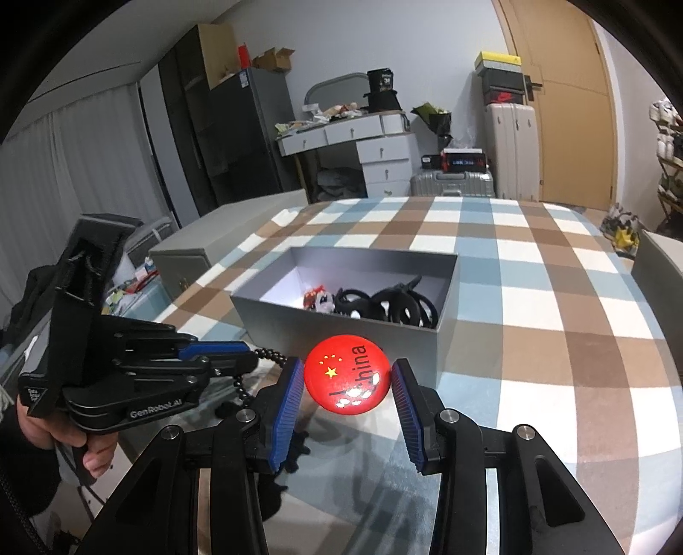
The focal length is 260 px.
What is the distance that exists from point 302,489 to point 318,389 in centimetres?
8.4

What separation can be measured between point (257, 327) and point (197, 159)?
2.74 m

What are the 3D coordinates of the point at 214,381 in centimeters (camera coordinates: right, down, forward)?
(-13.2, 8.3, 22.4)

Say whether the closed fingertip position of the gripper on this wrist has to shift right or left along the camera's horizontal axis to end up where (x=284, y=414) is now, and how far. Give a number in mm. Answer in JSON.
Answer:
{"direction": "left", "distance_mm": 22}

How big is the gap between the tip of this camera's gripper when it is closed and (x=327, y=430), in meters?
0.07

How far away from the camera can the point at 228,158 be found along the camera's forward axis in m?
1.91

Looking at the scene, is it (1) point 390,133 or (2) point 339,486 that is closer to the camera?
(2) point 339,486

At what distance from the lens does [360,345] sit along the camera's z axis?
13.0cm

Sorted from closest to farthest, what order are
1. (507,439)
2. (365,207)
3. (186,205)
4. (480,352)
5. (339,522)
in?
1. (507,439)
2. (339,522)
3. (480,352)
4. (365,207)
5. (186,205)

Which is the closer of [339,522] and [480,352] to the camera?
[339,522]

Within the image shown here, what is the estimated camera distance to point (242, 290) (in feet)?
0.76

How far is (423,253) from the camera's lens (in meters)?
0.22

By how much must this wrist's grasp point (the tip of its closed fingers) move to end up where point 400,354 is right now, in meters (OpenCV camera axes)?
(0.031, -0.001, 0.031)

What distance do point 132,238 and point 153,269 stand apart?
87.1 cm

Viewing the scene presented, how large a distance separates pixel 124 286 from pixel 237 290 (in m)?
1.08

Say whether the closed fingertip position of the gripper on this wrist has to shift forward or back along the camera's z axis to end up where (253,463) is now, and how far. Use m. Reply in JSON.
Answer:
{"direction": "back", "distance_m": 0.070}

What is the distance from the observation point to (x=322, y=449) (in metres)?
0.15

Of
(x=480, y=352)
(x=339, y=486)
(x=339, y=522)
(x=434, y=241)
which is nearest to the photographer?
(x=339, y=522)

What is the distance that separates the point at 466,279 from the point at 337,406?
229 mm

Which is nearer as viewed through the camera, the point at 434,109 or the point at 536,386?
the point at 536,386

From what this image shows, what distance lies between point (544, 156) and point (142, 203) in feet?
13.43

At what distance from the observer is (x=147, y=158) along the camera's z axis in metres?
2.12

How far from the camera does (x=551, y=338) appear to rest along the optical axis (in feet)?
0.59

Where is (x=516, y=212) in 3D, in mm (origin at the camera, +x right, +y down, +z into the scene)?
(321, -162, 414)

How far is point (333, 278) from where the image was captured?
0.28m

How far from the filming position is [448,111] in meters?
1.38

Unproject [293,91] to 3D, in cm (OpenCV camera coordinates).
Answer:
(-50.0, -182.0, 177.2)
